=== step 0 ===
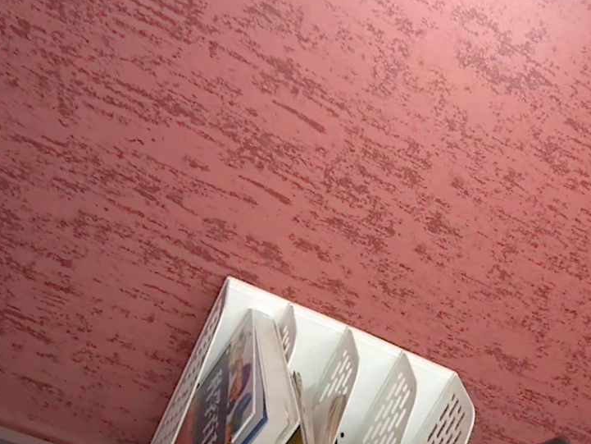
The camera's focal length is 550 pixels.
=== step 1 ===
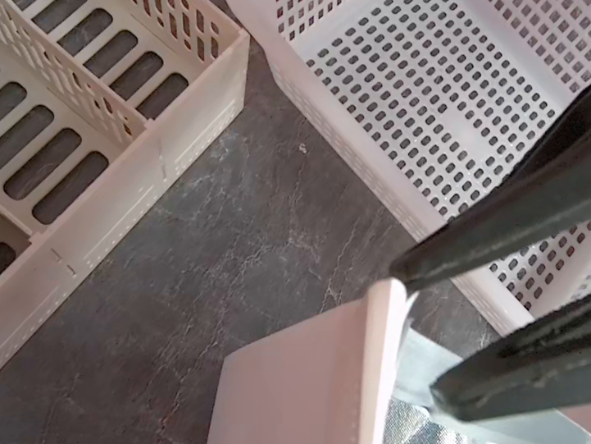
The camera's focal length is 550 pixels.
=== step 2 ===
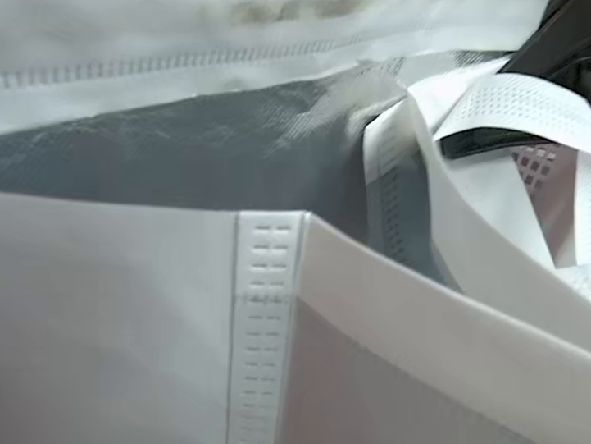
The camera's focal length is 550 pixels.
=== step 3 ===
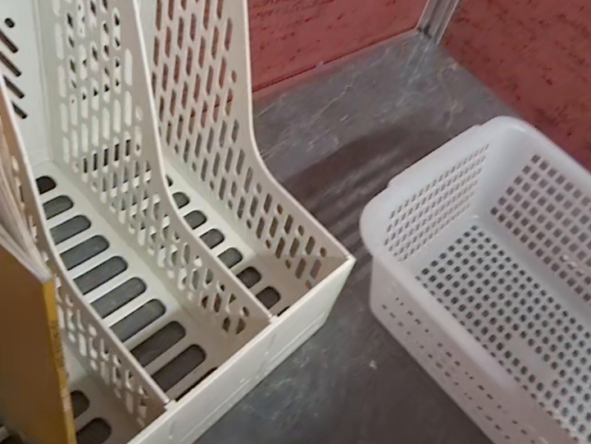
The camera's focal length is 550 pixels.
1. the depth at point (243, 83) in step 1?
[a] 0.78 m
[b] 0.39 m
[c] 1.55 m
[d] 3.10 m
b
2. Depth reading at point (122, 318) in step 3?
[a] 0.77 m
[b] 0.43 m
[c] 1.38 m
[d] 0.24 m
b
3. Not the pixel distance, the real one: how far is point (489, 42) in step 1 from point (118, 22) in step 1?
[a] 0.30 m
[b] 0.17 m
a
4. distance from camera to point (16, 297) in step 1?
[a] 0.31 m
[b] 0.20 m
a
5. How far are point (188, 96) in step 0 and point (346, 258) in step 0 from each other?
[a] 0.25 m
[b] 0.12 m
a
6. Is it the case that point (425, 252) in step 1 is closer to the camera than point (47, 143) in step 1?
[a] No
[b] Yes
b
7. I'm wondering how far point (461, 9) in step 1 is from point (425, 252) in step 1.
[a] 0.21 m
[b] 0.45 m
b
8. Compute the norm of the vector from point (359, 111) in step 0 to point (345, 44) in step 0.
0.07 m.
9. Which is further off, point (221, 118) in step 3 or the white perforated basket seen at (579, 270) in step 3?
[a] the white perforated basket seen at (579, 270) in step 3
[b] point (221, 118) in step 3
a
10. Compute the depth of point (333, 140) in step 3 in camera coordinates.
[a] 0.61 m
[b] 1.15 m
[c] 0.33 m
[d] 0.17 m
a
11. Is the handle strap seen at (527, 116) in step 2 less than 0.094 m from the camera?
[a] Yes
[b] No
b
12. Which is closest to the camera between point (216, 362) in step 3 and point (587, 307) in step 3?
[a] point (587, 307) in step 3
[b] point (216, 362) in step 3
b
